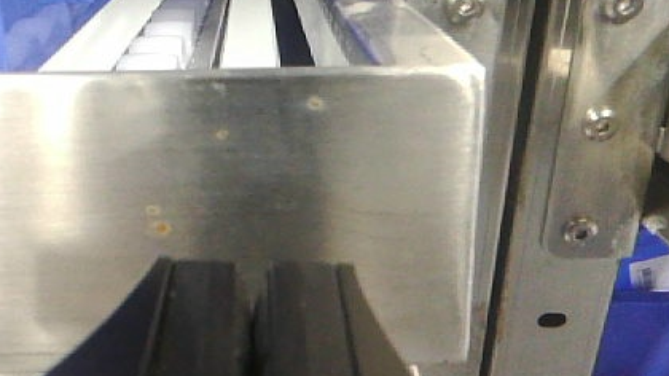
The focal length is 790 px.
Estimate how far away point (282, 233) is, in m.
0.166
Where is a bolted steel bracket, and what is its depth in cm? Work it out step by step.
Location: (622, 66)
Endpoints: (568, 93), (661, 115)
Size in pixels = sqrt((661 - 568)^2 + (115 - 93)^2) = 96 px
Real size ≈ 3.7 cm
Distance from the camera = focal length * real size / size in pixels = 790 * 3.7 / 96 = 30.4 cm
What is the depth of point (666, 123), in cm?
30.2
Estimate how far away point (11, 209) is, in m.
0.168
